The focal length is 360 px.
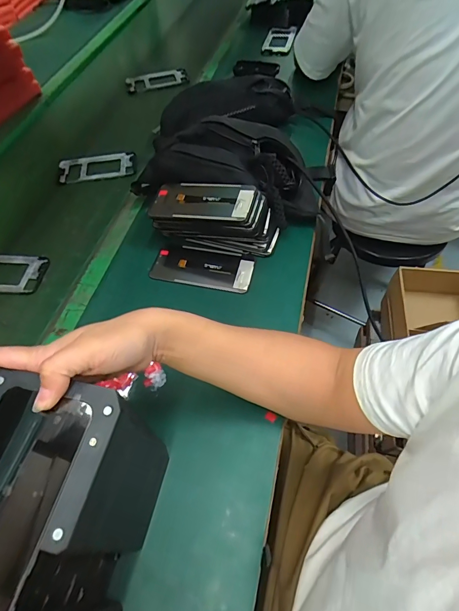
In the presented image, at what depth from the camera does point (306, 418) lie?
0.397 metres

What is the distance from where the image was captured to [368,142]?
0.774 meters

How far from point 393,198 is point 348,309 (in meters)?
0.669

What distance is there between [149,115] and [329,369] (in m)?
0.833

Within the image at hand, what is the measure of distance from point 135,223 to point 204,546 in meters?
0.475

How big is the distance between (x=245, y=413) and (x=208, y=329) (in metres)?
0.140

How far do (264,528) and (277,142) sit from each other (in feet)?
1.707

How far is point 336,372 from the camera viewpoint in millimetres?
388

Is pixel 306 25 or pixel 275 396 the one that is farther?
pixel 306 25

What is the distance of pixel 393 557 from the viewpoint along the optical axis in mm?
251

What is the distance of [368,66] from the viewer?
668mm

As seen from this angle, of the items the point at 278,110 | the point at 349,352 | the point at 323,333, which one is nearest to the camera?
the point at 349,352

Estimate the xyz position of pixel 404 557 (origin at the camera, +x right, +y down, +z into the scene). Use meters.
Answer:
(0.117, 0.168, 0.239)

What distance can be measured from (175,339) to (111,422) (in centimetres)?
9.5

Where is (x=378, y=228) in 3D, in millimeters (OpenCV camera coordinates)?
(389, -202, 936)

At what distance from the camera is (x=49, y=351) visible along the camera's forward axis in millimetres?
279

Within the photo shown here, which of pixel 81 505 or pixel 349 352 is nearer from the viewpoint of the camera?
pixel 81 505

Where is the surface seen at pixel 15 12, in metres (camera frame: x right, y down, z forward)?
(-1.156, -1.590, 1.938)

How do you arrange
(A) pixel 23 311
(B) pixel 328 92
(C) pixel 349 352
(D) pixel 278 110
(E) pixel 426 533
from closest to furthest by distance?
(E) pixel 426 533 → (C) pixel 349 352 → (A) pixel 23 311 → (D) pixel 278 110 → (B) pixel 328 92

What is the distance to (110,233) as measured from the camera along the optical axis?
60.5 centimetres

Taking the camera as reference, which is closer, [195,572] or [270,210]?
[195,572]

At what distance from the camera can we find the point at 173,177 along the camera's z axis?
23.12 inches

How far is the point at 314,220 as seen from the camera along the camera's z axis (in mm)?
588
